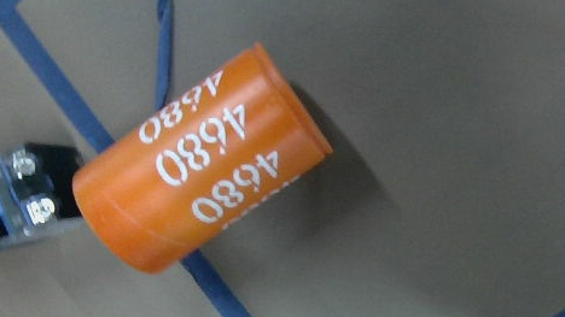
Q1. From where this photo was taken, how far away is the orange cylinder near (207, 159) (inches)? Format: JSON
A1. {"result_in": 7.2}

